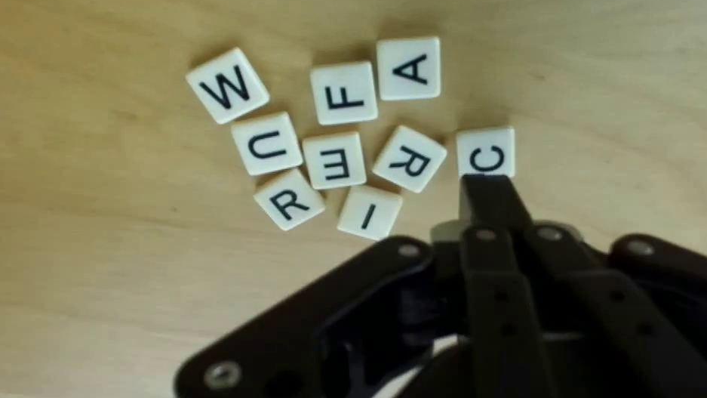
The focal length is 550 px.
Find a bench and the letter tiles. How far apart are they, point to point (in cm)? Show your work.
Bench: pixel (656, 94), depth ~ 17.7 cm
Letter tiles: pixel (333, 161), depth ~ 17.9 cm
Difference in the image plane ~ 10.6 cm
Depth difference = 17.9 - 17.7 = 0.2 cm
Total distance = sqrt(difference in the image plane**2 + depth difference**2) = sqrt(10.6**2 + 0.2**2) = 10.6 cm
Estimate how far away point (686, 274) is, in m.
0.11
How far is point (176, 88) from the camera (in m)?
0.17
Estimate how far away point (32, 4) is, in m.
0.16
